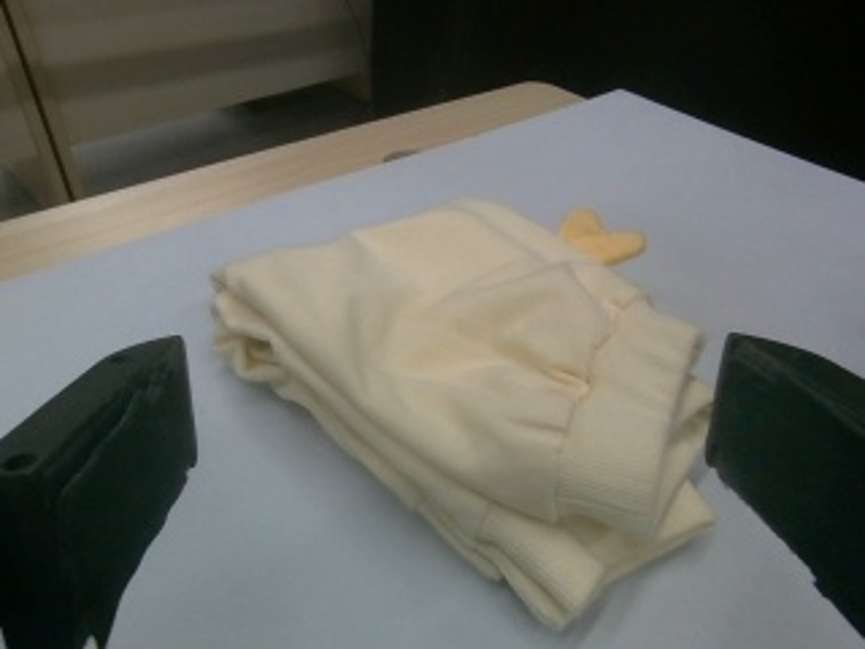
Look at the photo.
the garment at (x=466, y=377) est. width	8.0 in
